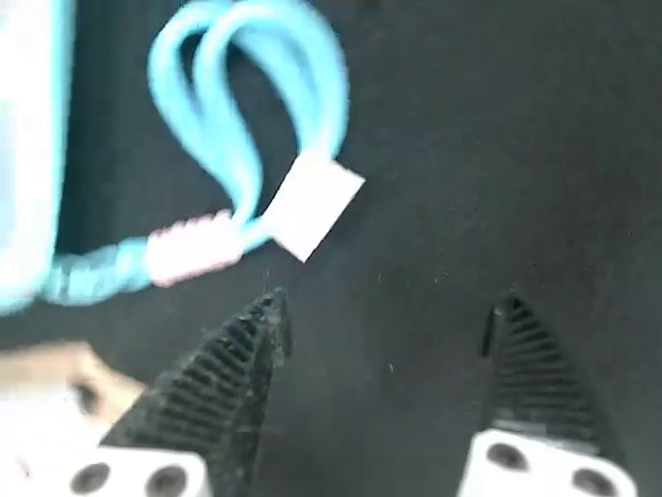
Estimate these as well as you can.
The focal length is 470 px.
In this photo, does the spot at pixel 638,114 lie less than 7 centimetres from the point the shot was taken from? Answer yes or no.
no
Which one is closer up, the spot at pixel 417,391 or the spot at pixel 332,61?
the spot at pixel 332,61
Is the spot at pixel 92,178 further back in the scene than the spot at pixel 484,476? Answer yes or no.
yes
Distance of the spot at pixel 418,295 from the lens?
19.6 centimetres
How far is the spot at pixel 628,168 from me, looking through this camera?
18.8 centimetres
How much is the distance from the spot at pixel 418,295 to the spot at pixel 92,178?
13.3 centimetres
